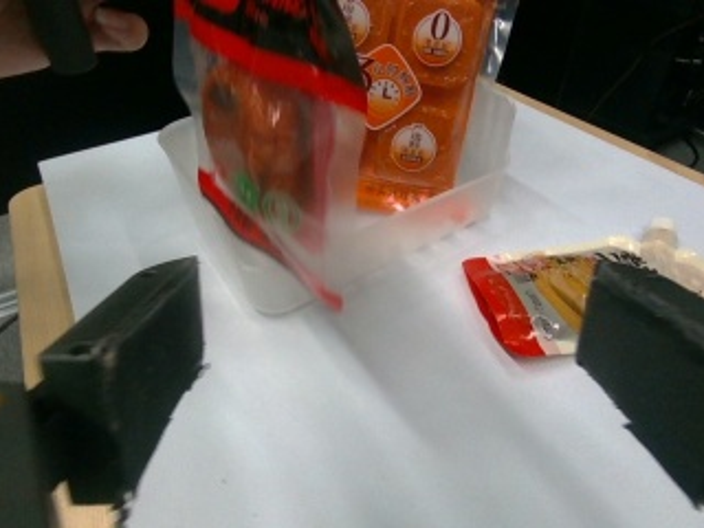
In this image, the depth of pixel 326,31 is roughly 125 mm.
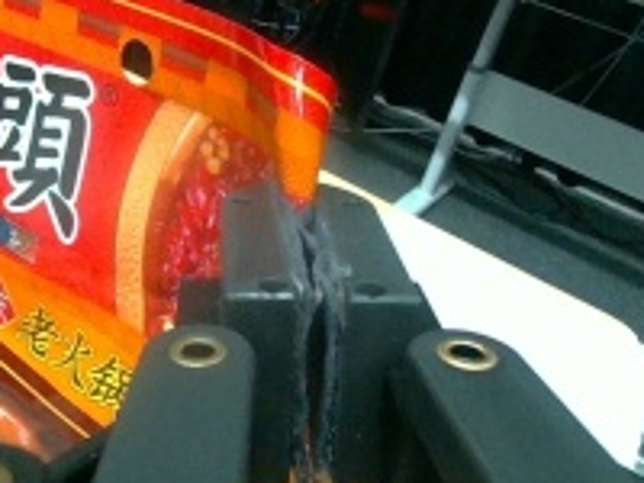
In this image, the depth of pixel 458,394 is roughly 69 mm.
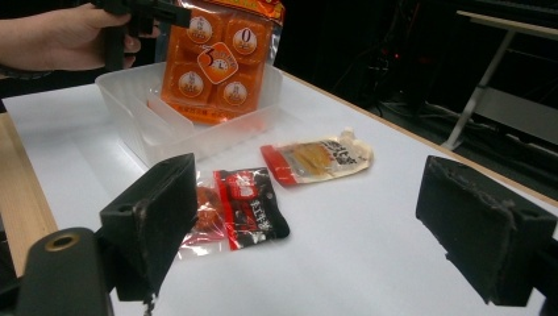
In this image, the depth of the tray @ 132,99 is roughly 416 mm.
